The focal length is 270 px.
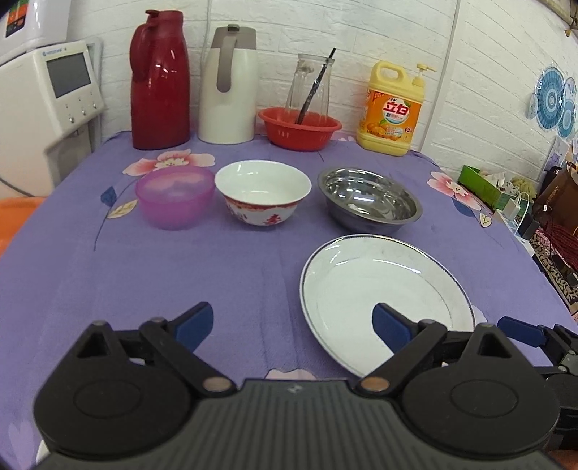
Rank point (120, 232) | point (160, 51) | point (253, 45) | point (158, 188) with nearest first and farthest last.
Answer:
1. point (120, 232)
2. point (158, 188)
3. point (160, 51)
4. point (253, 45)

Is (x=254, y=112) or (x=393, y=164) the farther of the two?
(x=393, y=164)

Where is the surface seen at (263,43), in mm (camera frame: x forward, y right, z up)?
(513, -82, 467)

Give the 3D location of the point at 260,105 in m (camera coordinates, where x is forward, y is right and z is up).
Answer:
(0.614, -0.095, 0.340)

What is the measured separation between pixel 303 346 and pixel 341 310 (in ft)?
0.159

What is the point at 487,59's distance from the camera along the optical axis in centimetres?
55.8

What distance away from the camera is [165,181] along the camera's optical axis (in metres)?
0.313

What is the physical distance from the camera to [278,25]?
0.488 meters

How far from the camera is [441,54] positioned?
1.831 feet

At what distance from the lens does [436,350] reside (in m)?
0.079

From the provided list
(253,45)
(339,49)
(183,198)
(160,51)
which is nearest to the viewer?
(183,198)

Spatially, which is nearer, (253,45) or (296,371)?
(296,371)

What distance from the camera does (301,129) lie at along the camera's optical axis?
48.9 cm

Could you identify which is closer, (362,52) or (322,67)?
(322,67)

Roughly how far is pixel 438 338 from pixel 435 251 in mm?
291

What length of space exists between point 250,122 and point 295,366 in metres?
0.487

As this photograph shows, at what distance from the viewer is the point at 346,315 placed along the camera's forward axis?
225mm

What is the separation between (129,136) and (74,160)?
0.177 metres

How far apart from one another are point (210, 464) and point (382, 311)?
10.8 centimetres

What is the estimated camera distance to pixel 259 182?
34.3cm

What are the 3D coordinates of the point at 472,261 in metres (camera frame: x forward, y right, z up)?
(0.330, 0.251, -0.030)

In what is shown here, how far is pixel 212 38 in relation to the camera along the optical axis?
47.7 centimetres

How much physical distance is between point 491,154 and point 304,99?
2.599ft
